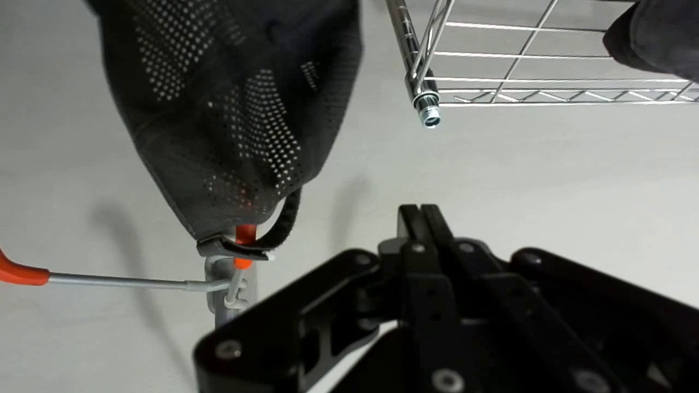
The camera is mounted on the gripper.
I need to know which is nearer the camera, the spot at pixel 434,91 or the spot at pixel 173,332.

the spot at pixel 434,91

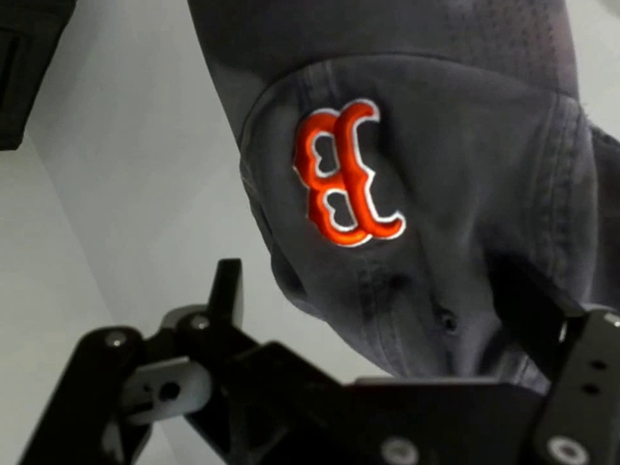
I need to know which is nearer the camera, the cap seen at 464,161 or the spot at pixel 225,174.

the cap seen at 464,161

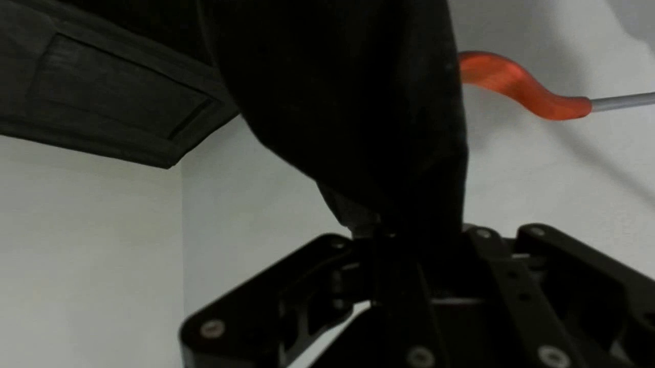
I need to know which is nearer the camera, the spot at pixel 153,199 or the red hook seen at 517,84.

the red hook seen at 517,84

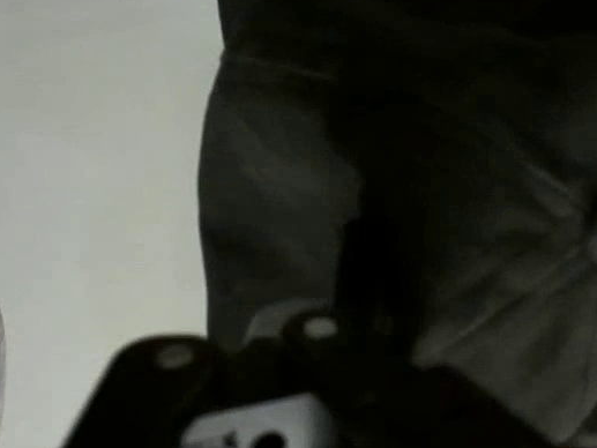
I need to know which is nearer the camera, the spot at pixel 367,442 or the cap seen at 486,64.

the spot at pixel 367,442

